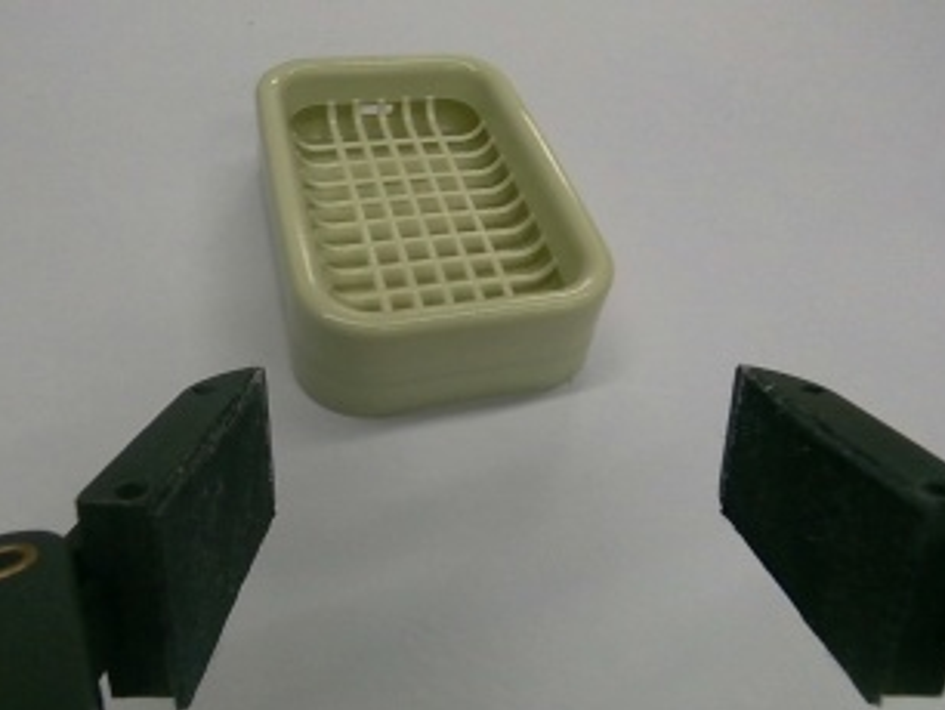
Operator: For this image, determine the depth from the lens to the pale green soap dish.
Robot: 8 inches.
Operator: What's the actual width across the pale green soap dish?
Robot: 3 inches.
